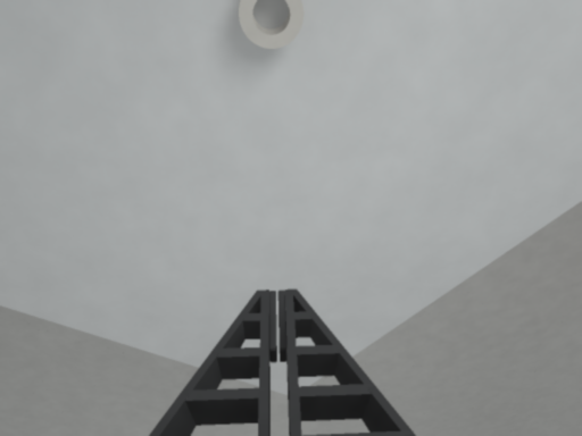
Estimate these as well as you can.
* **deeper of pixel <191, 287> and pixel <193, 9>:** pixel <191, 287>
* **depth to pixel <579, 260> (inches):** 61.2
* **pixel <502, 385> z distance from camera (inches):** 85.7
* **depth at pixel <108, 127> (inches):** 16.3
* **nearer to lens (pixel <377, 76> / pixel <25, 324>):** pixel <377, 76>
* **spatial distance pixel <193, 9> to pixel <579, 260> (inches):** 68.4
